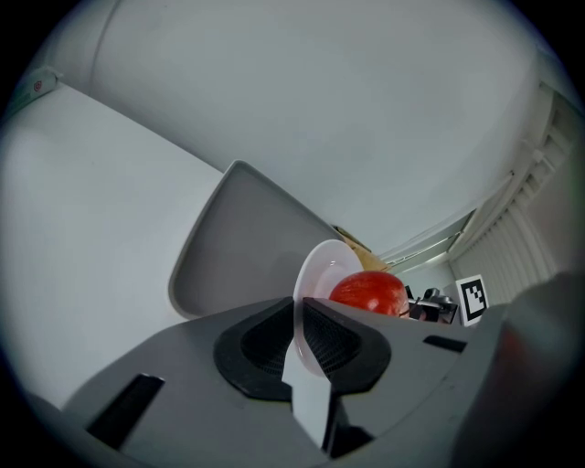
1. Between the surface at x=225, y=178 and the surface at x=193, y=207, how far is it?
Approximately 63 mm.
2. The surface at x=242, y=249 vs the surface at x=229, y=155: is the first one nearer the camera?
Yes.
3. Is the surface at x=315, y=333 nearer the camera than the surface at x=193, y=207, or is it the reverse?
The surface at x=315, y=333 is the nearer one.
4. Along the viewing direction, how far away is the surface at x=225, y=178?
It's about 186 mm away.
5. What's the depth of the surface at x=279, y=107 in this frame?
Maybe 249 mm.
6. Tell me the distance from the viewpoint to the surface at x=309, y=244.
297 mm or so.
